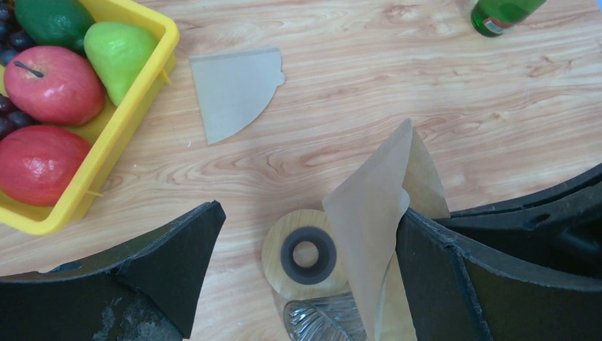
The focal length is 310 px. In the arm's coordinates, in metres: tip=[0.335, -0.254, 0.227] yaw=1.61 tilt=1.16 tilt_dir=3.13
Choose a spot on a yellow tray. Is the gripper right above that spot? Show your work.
Yellow tray: at (107, 131)
Where the gripper would land: (281, 234)
Gap right in the image ≈ -0.173 m
Gap up in the image ≈ 0.091 m
Image right, in the arm's axes = (cos(yaw), sin(yaw)) = (cos(1.61), sin(1.61)) = (-0.039, 0.999)
Image up, in the arm's axes = (-sin(yaw), cos(yaw)) = (-0.999, -0.039)
Move = gap right × image right + gap up × image up = -0.173 × (-0.039, 0.999) + 0.091 × (-0.999, -0.039) = (-0.084, -0.176) m
New position = tip + move = (0.335, -0.254) + (-0.084, -0.176) = (0.251, -0.430) m
Length of the move = √((-0.084)² + (-0.176)²) = 0.195 m
Lined up (within 0.02 m)? 0.195 ≥ 0.02, so no
